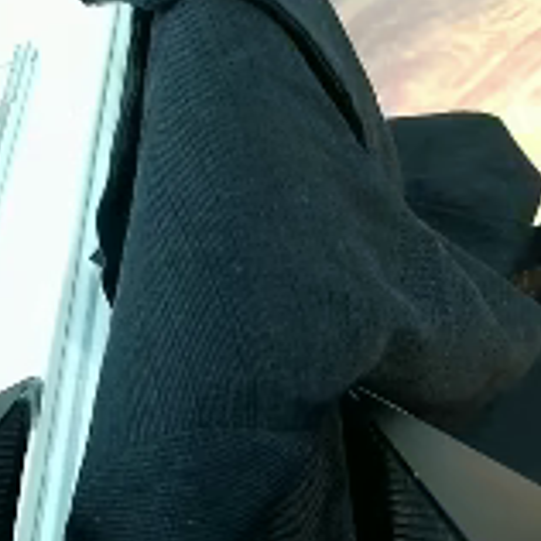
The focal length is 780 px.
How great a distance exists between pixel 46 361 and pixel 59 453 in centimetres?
7.7

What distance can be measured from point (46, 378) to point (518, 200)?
33.0 cm

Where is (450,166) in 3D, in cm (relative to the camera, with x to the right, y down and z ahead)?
(11.1, -6.5, 51.0)

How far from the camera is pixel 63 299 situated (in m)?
0.590

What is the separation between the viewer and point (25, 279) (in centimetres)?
61.7

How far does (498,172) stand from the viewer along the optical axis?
19.81 inches

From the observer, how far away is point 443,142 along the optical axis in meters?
0.527

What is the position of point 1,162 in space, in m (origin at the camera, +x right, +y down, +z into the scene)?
(-0.253, -0.103, 0.726)

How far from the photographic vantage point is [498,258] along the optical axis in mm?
473

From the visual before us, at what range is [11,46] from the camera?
889mm

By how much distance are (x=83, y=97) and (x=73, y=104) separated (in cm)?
1.2

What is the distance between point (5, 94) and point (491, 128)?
51.2 cm

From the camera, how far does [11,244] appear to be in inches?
25.68

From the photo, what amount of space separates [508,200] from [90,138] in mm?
398

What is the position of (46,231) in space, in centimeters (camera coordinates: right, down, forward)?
(-19.0, -3.4, 65.3)

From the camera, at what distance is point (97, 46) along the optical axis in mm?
843

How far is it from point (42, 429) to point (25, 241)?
0.196 meters

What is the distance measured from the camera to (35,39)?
2.948ft
